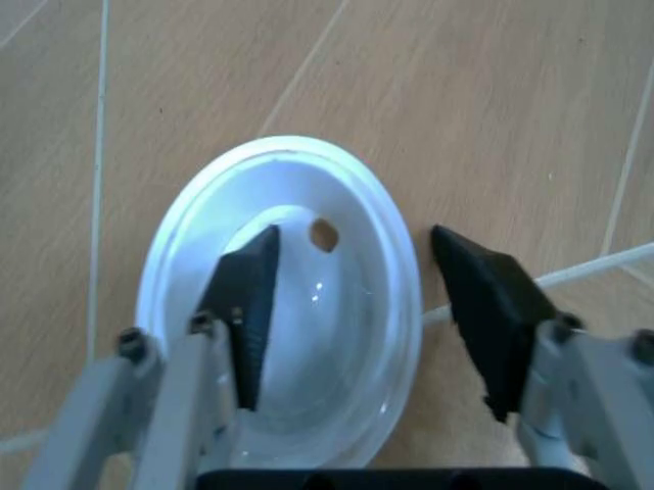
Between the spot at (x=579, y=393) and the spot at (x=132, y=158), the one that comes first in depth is the spot at (x=579, y=393).
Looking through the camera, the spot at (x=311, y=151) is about 13.7cm away.
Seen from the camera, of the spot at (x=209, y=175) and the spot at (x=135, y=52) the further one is the spot at (x=135, y=52).
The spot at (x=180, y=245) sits 13.0cm from the camera.
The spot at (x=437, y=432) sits 12.6cm from the camera.
